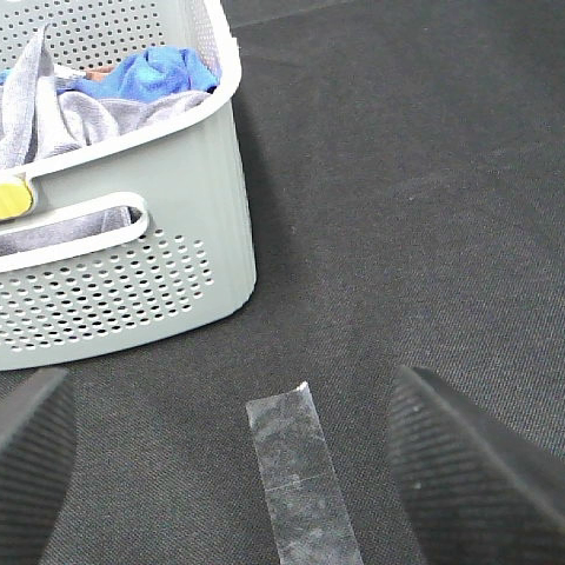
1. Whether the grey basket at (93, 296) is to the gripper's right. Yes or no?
No.
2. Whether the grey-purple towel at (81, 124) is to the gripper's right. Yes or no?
No.
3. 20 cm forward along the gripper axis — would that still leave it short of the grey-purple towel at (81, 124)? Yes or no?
Yes.
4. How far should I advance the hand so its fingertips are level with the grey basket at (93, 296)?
239 mm.
